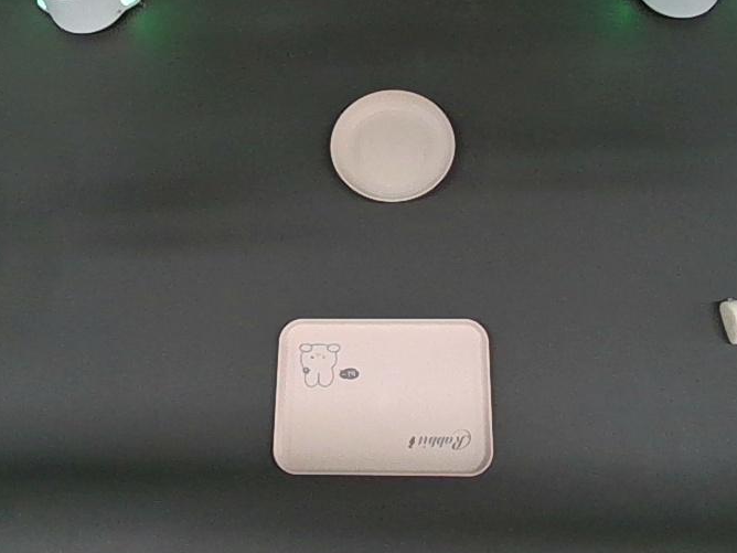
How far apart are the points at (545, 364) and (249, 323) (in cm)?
43.6
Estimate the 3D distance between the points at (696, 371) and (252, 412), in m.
0.63
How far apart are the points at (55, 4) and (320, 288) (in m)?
0.66
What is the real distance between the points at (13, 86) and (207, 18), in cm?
35.2
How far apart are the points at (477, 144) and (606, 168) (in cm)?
20.5
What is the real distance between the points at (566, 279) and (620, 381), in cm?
16.3
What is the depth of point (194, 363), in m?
1.06
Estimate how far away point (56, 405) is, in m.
1.04
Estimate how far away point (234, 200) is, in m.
1.15
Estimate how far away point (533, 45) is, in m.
1.22
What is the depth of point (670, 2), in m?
1.20
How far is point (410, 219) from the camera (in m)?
1.12
